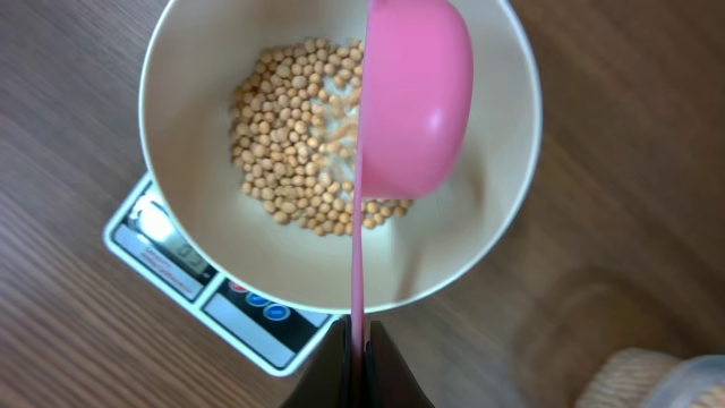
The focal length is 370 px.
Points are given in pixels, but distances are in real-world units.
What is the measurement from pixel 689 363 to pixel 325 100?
25.7cm

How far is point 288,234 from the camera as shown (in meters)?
0.205

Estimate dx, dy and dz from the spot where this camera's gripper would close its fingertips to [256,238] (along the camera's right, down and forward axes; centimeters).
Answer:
(-5.3, -1.6, 9.8)

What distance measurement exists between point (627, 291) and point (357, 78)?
0.834 ft

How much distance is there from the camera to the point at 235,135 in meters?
0.197

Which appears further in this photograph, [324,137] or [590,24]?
[590,24]

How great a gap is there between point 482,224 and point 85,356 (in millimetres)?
271

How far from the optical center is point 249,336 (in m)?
0.238

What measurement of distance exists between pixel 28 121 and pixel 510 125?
29.8cm

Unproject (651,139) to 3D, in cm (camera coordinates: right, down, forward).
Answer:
(22.1, -4.8, 27.3)

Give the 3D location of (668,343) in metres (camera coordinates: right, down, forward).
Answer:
(0.237, 0.107, 0.278)

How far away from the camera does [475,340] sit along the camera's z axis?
0.266 metres

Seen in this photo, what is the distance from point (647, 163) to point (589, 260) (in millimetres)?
85

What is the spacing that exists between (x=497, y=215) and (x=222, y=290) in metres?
0.173

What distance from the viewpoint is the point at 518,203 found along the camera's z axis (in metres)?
0.159

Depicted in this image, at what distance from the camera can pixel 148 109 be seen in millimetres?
148

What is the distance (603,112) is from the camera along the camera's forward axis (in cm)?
27.0

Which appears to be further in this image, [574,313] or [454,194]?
[574,313]

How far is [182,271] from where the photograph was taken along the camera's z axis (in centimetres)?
23.3

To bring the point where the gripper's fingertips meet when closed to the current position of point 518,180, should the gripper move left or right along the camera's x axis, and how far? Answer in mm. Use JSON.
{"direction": "right", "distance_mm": 71}

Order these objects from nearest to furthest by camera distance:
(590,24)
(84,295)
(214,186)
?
(214,186), (84,295), (590,24)

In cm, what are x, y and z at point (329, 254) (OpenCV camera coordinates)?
(-1.6, 2.8, 20.5)

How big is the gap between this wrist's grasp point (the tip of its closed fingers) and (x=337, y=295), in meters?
0.073

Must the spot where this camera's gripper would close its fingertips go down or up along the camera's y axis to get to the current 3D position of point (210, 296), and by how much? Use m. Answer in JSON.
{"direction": "down", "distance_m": 0.025}

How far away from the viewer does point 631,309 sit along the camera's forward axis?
0.902ft

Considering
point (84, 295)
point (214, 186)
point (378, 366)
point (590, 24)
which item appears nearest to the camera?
point (378, 366)
